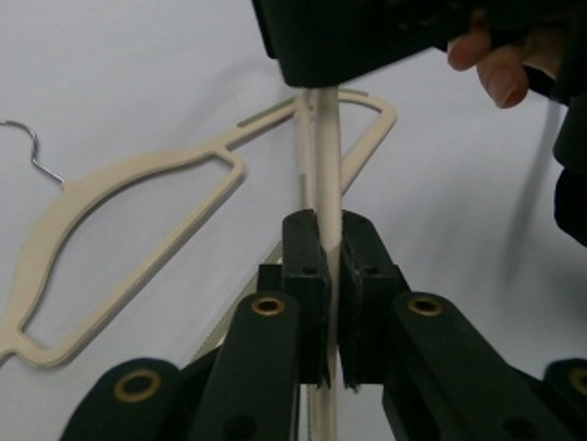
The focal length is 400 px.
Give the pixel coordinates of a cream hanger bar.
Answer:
(325, 157)

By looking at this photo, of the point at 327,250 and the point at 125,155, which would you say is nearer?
the point at 327,250

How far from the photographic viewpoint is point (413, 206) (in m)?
0.263

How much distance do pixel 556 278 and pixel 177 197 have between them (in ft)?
0.774

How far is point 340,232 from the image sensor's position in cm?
9.1

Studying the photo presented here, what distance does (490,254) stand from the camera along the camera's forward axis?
0.818 ft

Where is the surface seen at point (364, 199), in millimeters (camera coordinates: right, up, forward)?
(45, 14, 259)

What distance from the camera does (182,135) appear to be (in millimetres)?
265

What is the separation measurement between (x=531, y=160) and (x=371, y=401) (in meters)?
0.237

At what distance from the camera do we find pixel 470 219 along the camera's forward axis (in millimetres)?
264

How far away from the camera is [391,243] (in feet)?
0.790

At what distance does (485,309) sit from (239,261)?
0.140m

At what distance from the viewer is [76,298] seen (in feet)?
0.613

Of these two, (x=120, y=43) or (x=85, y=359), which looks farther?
(x=120, y=43)

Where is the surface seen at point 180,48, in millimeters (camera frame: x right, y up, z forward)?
(-93, 141, 323)

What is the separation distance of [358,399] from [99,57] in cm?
29.5

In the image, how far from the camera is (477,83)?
0.372 m

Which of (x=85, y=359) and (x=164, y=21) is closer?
(x=85, y=359)
